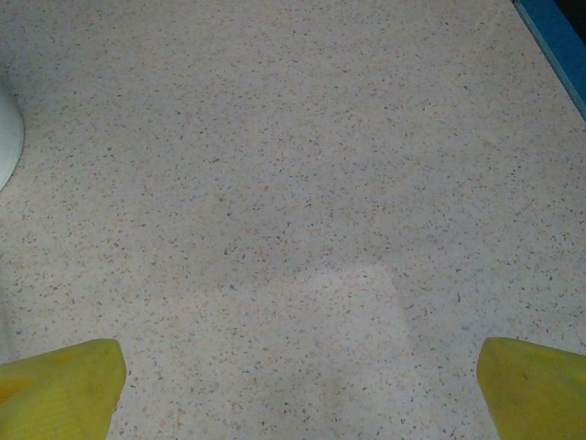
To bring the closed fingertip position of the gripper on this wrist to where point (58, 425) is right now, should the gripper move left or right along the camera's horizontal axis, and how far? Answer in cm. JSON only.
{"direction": "left", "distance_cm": 4.8}

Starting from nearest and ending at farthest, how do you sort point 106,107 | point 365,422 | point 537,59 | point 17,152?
point 365,422, point 17,152, point 106,107, point 537,59

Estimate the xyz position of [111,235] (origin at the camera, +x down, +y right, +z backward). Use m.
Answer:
(0.010, -0.164, -0.319)

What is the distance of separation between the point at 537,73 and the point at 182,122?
1.327 feet

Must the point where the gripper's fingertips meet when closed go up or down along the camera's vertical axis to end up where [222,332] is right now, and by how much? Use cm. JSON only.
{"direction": "down", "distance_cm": 5.2}

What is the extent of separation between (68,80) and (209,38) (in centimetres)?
16.4

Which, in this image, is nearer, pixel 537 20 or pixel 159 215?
pixel 159 215

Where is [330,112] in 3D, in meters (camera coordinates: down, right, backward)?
(-0.118, 0.039, -0.380)

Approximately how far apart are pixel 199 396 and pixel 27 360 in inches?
8.47

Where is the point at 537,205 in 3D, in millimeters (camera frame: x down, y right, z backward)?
(-17, 232, -339)

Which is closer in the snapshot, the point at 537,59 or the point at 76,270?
the point at 76,270

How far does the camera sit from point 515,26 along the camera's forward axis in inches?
17.37

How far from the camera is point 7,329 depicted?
0.28 metres

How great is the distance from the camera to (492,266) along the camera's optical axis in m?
0.31

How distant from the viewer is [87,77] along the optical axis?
1.295ft

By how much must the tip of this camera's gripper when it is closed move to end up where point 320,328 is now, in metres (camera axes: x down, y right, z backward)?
(0.050, 0.019, -0.197)

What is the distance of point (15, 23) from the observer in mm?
427

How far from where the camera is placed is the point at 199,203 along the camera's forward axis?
33.3 cm

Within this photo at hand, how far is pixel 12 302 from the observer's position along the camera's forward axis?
29.3 centimetres

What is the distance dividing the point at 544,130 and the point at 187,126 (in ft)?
1.23

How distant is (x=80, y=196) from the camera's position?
1.095 feet

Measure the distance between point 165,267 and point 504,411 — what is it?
0.906ft

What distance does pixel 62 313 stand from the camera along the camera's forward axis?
0.29 m

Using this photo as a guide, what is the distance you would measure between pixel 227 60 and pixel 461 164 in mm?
281

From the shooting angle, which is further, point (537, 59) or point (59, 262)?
point (537, 59)

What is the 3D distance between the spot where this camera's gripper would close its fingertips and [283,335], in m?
0.20

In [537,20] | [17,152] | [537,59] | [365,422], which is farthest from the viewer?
[537,20]
